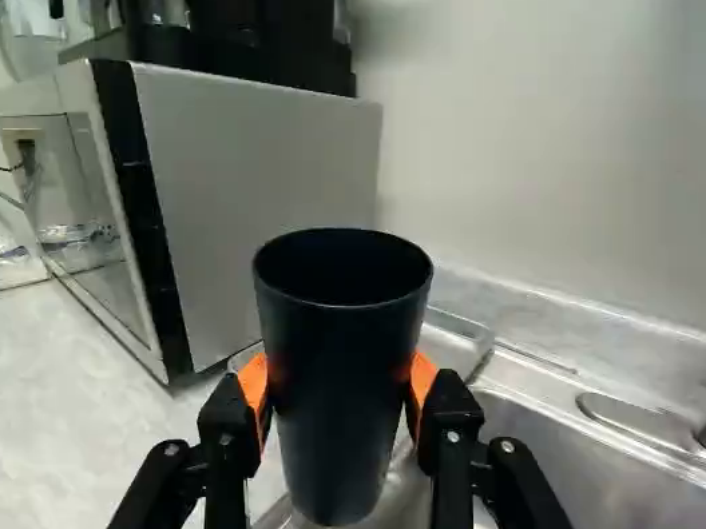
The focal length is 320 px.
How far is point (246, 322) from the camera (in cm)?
39.6
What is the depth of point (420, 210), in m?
0.543
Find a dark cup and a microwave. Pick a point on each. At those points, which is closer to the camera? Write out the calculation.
Dark cup: at (340, 291), depth ≈ 18.6 cm
Microwave: at (158, 174), depth ≈ 26.0 cm
Comparison: 18.6 < 26.0
Closer to the camera: dark cup
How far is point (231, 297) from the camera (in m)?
0.364
